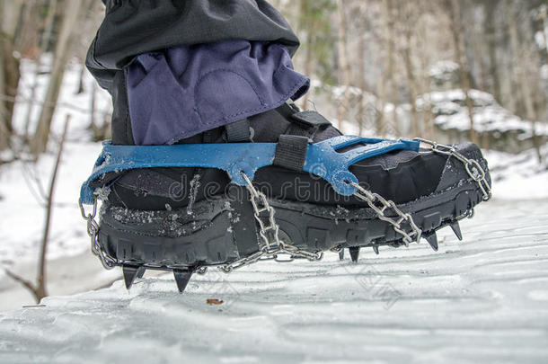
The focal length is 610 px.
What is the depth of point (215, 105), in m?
0.467
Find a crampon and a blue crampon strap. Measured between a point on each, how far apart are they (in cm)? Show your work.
Crampon: pixel (270, 214), depth ~ 44.6 cm
Blue crampon strap: pixel (244, 160), depth ~ 45.5 cm
Difference in the image plane ~ 4.4 cm
Depth difference = 45.5 - 44.6 = 0.9 cm
Total distance = sqrt(difference in the image plane**2 + depth difference**2) = sqrt(4.4**2 + 0.9**2) = 4.5 cm
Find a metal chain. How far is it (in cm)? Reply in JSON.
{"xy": [268, 235], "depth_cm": 45.6}
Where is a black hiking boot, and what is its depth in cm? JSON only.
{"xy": [293, 193], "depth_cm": 46.6}
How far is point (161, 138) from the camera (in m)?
0.467
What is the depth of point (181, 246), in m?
0.456
